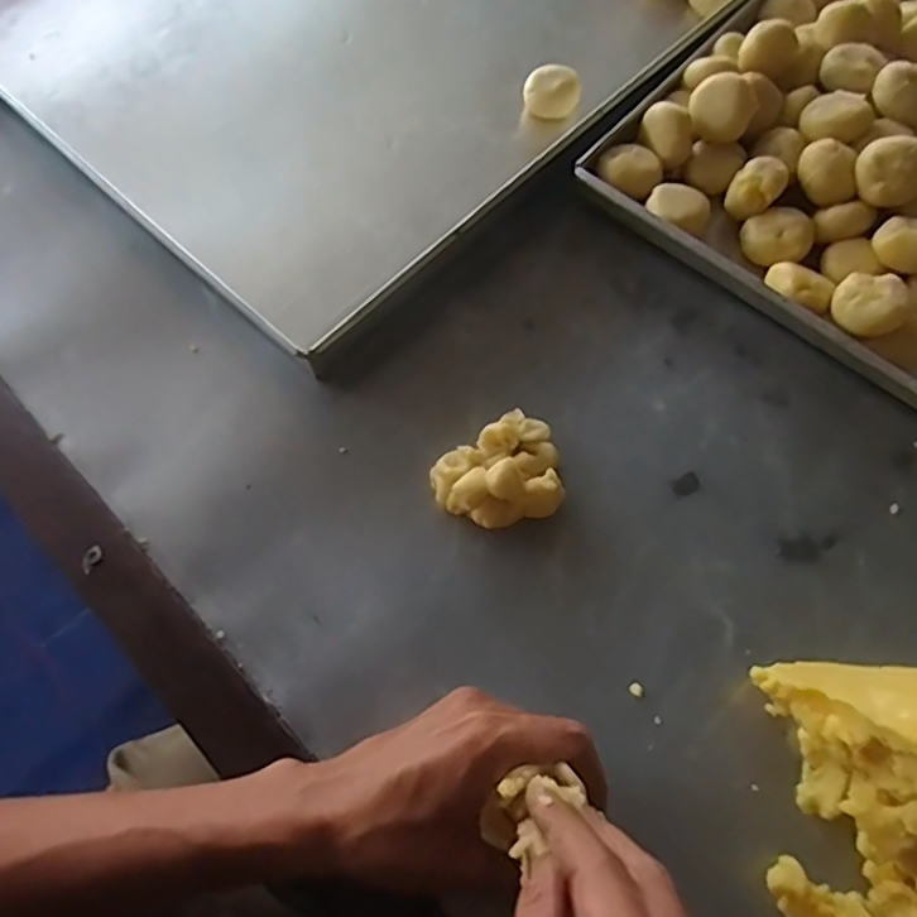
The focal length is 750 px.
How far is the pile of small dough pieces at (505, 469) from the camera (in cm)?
41.7
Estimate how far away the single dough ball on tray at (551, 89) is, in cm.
54.2
